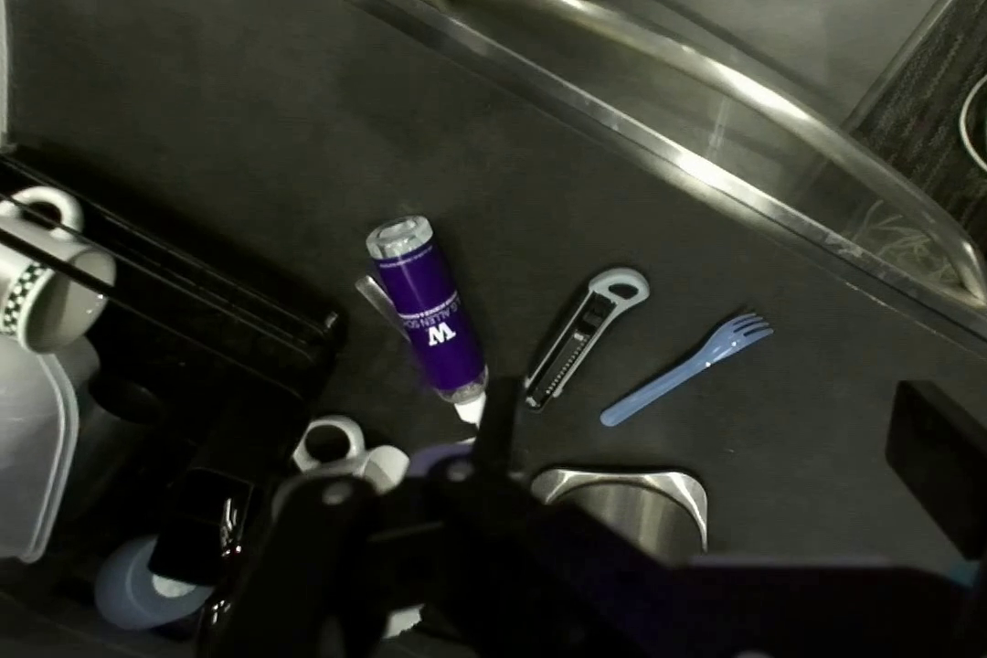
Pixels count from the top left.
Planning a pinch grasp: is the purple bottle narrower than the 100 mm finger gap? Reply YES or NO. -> YES.
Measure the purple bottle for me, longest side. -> close to 179 mm
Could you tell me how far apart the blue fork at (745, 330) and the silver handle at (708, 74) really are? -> Roughly 212 mm.
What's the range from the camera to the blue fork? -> Looks like 581 mm.
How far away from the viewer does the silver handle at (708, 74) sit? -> Roughly 501 mm from the viewpoint.
